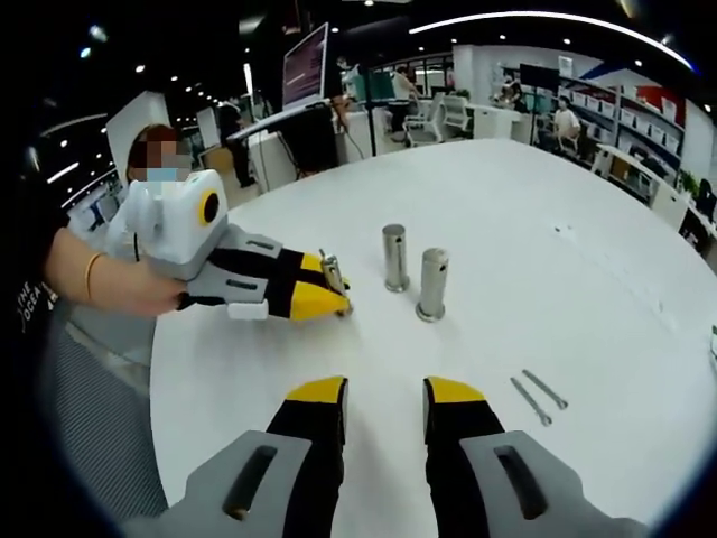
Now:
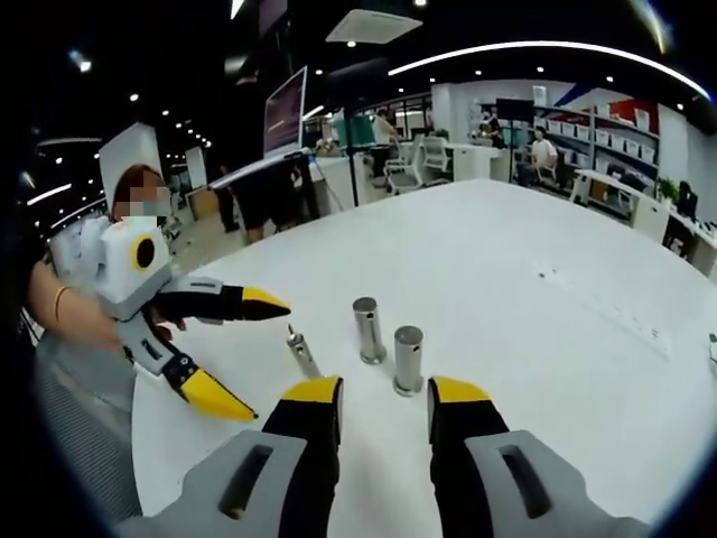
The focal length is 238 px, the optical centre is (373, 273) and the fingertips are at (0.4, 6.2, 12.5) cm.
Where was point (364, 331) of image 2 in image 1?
[392, 257]
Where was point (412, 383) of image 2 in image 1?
[435, 309]
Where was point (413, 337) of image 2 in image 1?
[440, 257]
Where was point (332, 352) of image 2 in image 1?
[357, 281]
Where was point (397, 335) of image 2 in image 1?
[424, 255]
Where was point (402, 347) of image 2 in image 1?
[428, 266]
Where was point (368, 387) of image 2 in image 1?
[390, 314]
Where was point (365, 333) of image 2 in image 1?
[393, 259]
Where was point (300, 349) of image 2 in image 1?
[333, 268]
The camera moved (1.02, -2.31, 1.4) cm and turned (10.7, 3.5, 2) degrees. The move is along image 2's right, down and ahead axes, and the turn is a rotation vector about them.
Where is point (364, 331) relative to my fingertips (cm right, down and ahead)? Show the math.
Match in image 1: (392, 257)
Lens distortion: small
Corrected for the turn = (392, 257) rotated by (-10.7, -3.5, -2) degrees = (378, 301)
Shift in y = 301 − 331 = -30 px
Pixels from centre = 301 − 273 = 28 px
Depth = (focal length × move down − pixels from centre × move ahead) / shift = (238 × (-2.31) − 28 × 1.4) / (-30) = (-549.78 − 39.2) / (-30) = -588.98 / (-30) = 19.6 cm
Right of the camera = (x − centre x) × depth / focal length = (364 − 373) × 19.6 / 238 = -0.7 cm
Down from the camera = (y − centre y) × depth / focal length = (331 − 273) × 19.6 / 238 = 4.8 cm
Offset = (right, down, depth) − fingertips = (-0.7, 4.8, 19.6) − (0.4, 6.2, 12.5) = (-1.1, -1.4, 7.1) cm
Between the fingers? no
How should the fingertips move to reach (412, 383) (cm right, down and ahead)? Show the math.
Match in image 1: (435, 309)
Lens distortion: too large to triangulate
Depth ≈ 17.3 cm
Right of the camera ≈ 3.1 cm
Down from the camera ≈ 8.7 cm
Offset = (right, down, depth) − fingertips = (3.1, 8.7, 17.3) − (0.4, 6.2, 12.5) = (2.7, 2.5, 4.8) cm
Between the fingers? no
